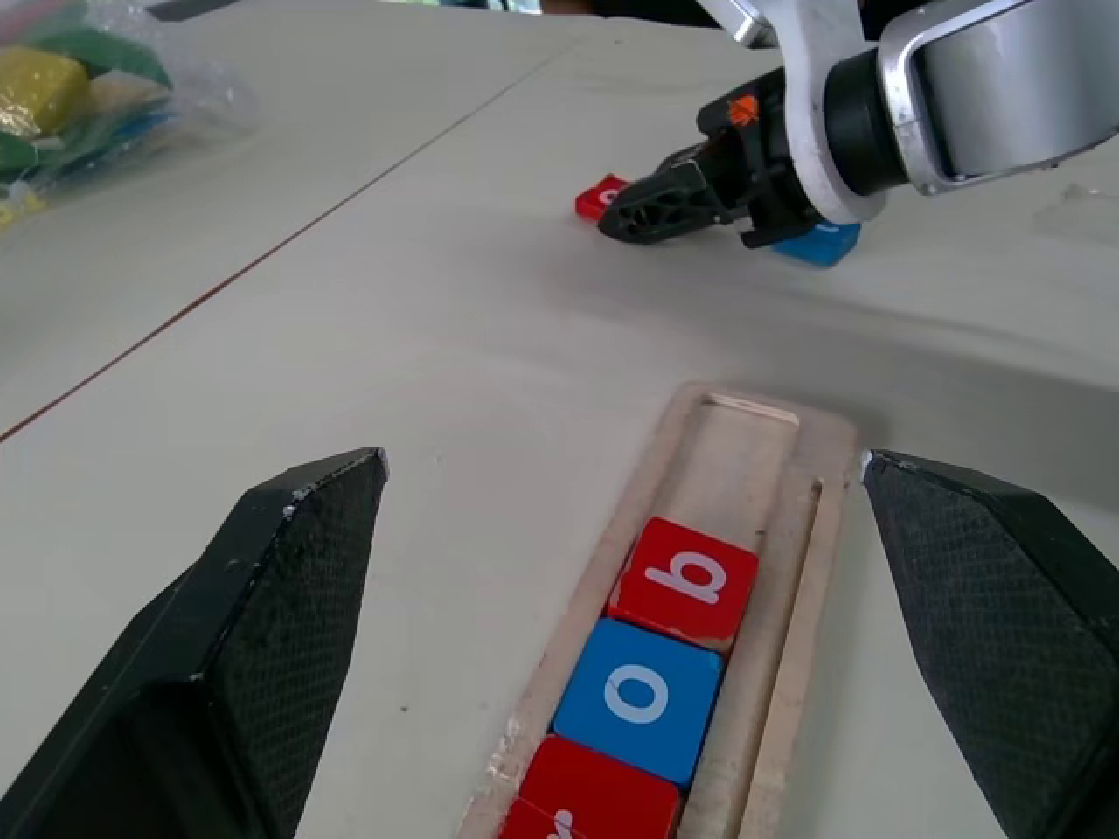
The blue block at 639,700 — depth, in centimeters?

15.1cm

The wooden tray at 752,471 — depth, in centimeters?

20.8cm

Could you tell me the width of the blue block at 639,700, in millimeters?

30mm

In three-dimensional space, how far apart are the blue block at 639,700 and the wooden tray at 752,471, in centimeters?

8.4cm

